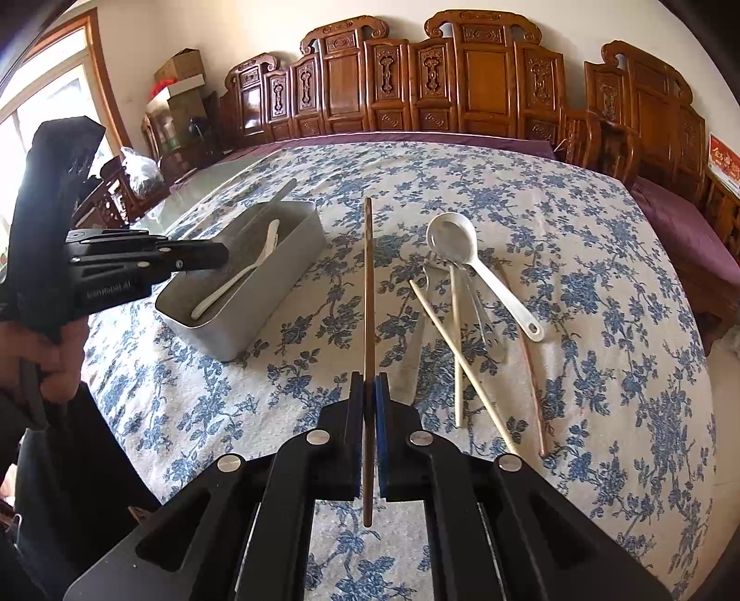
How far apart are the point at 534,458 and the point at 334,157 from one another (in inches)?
27.18

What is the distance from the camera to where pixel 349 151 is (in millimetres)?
623

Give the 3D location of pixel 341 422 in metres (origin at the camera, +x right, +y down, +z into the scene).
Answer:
(-0.009, 0.037, 0.090)

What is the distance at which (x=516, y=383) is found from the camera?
0.637 ft

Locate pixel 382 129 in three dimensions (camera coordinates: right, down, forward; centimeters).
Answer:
(7.2, -90.4, 120.1)

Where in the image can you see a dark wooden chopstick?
(367, 277)

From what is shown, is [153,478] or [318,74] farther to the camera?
[318,74]

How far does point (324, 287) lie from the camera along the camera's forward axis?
301 mm

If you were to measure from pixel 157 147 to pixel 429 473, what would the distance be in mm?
2291

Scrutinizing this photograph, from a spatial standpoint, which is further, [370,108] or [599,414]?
[370,108]

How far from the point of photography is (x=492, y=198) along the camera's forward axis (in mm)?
383

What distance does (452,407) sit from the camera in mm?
194

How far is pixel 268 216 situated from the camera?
1.225ft

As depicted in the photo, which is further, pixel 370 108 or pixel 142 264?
pixel 370 108

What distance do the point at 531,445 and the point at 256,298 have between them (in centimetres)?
26.4

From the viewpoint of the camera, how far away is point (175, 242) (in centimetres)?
15.7

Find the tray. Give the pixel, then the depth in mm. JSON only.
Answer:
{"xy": [282, 272], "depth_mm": 286}

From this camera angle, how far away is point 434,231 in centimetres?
30.0

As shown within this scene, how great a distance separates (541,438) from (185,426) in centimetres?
29.6
